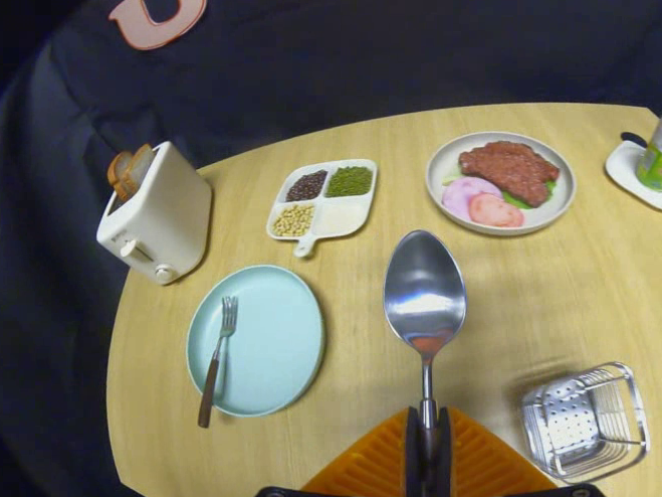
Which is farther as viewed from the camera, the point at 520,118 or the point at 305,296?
the point at 520,118

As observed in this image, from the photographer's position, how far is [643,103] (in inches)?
16.59

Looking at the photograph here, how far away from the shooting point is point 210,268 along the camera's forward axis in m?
0.51

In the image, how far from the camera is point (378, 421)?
0.926ft

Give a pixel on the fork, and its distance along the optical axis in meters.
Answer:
(217, 360), 0.364 meters

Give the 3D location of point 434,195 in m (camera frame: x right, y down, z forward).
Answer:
(0.125, -0.077, 0.391)

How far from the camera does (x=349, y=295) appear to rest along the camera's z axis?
0.38 meters

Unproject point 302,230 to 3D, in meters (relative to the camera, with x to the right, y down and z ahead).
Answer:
(-0.040, -0.028, 0.453)

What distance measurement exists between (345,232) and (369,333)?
0.15 meters

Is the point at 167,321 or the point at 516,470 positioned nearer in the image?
the point at 516,470

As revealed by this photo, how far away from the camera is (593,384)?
0.20 m

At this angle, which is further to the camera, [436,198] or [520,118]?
[520,118]

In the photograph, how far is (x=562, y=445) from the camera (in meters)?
0.19

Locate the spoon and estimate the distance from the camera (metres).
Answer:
[425,295], 0.154 metres

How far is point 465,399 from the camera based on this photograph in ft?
0.85

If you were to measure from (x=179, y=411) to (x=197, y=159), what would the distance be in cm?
75.6

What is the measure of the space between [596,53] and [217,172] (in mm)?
847

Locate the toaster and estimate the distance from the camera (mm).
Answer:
(155, 209), 423 mm

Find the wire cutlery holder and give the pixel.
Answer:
[585, 421]

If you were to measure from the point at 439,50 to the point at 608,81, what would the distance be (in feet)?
1.23

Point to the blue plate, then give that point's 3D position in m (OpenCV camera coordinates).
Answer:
(270,345), at (-0.077, 0.128, 0.376)

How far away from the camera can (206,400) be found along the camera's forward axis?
1.042 feet
